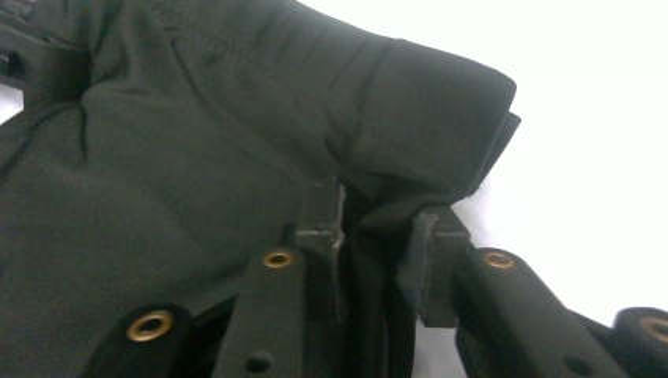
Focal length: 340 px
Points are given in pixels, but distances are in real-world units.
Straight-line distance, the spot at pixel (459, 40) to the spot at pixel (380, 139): 3 inches.
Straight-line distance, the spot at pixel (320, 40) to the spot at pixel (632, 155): 5 inches.
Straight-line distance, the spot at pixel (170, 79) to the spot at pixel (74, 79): 2 inches.
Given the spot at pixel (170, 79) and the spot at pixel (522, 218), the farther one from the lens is the spot at pixel (170, 79).
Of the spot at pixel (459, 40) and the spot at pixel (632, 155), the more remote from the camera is the spot at pixel (459, 40).
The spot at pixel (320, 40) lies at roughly 5 inches from the camera.
